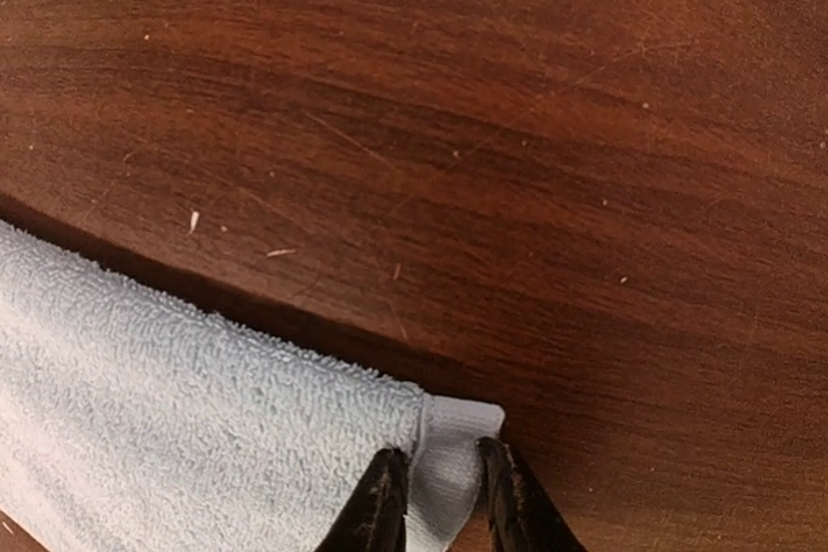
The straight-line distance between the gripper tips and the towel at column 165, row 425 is 3.0in.
